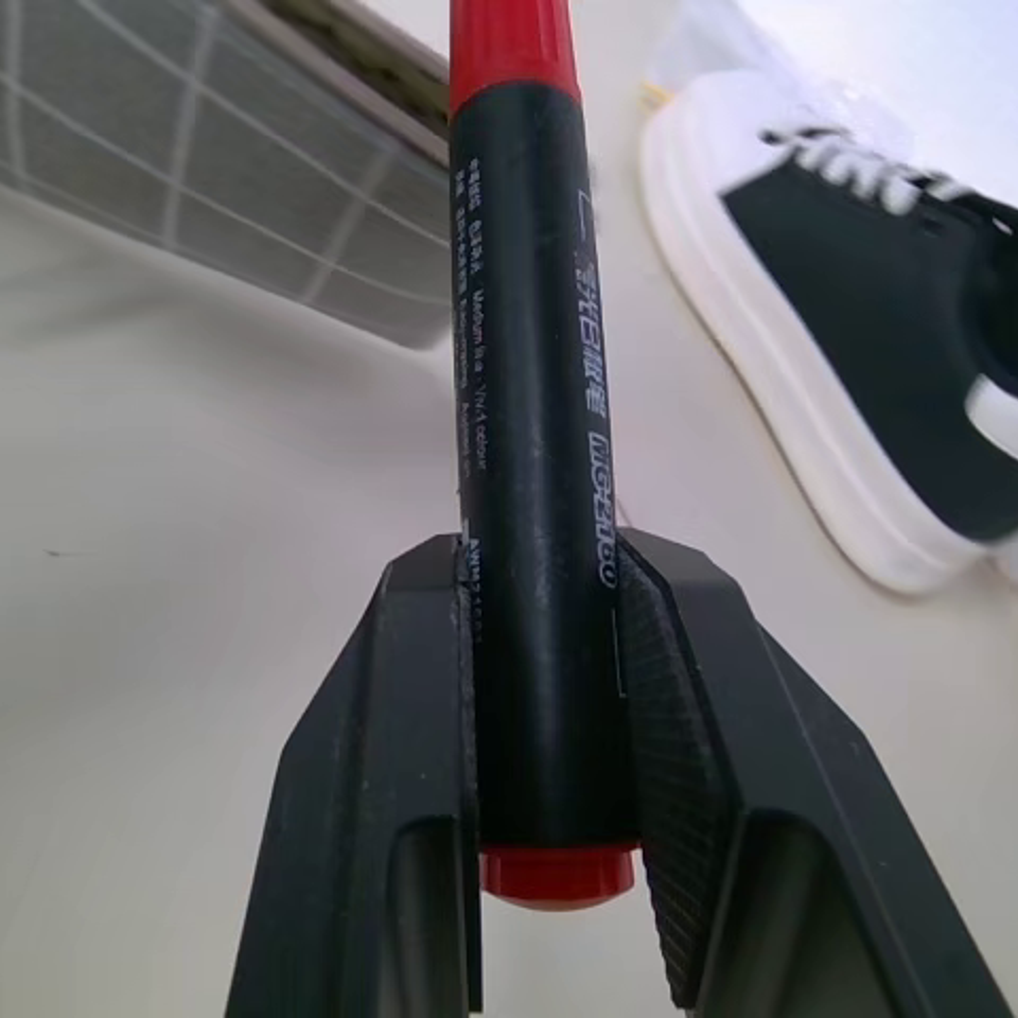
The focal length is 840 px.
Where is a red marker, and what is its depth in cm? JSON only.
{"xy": [535, 440], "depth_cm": 9.1}
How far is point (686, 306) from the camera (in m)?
0.387
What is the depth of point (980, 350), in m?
0.306
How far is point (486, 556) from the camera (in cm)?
8.9
